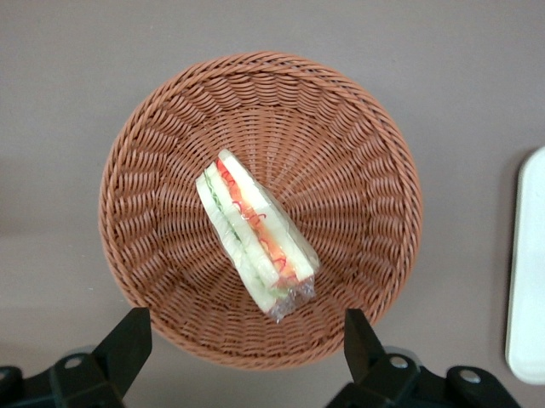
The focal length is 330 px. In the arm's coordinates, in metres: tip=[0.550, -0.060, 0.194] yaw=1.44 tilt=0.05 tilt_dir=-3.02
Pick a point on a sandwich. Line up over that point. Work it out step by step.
Sandwich: at (255, 229)
Where the gripper would land: (258, 268)
Error right in the image: about -0.003 m
Error up in the image: about 0.025 m
Image right, in the arm's axes = (cos(yaw), sin(yaw)) = (cos(1.44), sin(1.44)) = (0.130, 0.991)
Image up, in the arm's axes = (-sin(yaw), cos(yaw)) = (-0.991, 0.130)
Move = error right * image right + error up * image up = -0.003 * (0.130, 0.991) + 0.025 * (-0.991, 0.130) = (-0.025, 0.000) m
Target = tip + move = (0.550, -0.060) + (-0.025, 0.000) = (0.525, -0.060) m
Length of the move = sqrt((-0.025)^2 + 0.000^2) = 0.025 m
Lined up before moving (within 0.02 m)? 0.025 >= 0.02, so no
